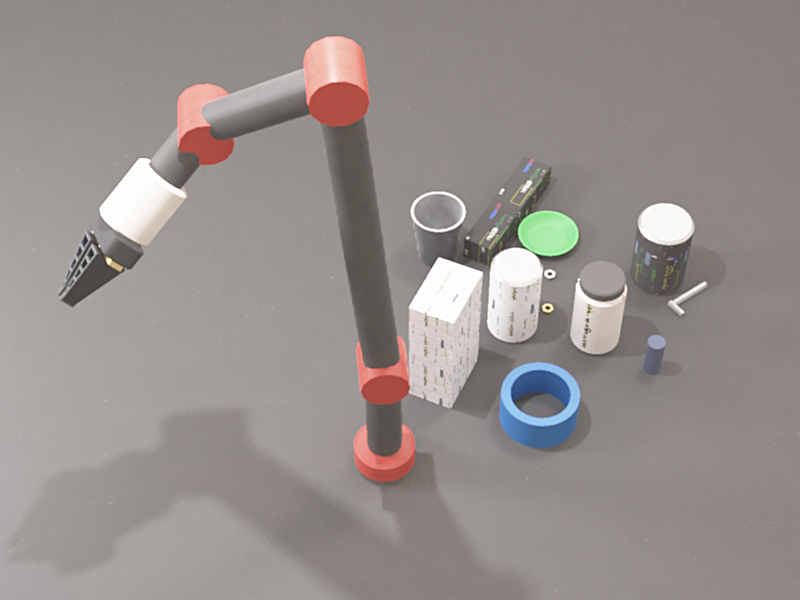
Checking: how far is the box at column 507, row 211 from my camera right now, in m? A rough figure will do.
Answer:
2.2 m
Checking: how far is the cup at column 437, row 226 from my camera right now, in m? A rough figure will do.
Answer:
2.2 m
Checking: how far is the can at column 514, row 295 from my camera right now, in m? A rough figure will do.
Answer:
2.0 m
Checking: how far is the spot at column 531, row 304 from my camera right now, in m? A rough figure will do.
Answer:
2.1 m
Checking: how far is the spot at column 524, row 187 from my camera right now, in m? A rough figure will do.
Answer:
2.2 m
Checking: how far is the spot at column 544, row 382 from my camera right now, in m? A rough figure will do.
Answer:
2.0 m
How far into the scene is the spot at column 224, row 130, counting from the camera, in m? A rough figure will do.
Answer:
1.6 m
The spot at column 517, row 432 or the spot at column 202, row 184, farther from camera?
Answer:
the spot at column 202, row 184
